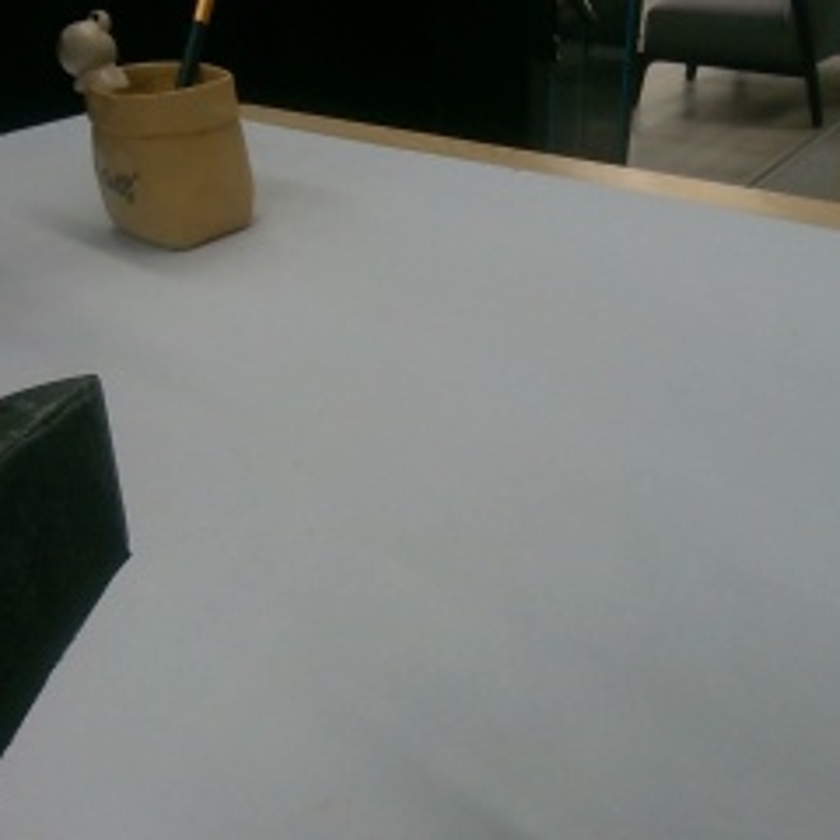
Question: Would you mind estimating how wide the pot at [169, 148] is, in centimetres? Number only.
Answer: 7.6

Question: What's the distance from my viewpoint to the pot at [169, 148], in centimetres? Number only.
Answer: 36.3

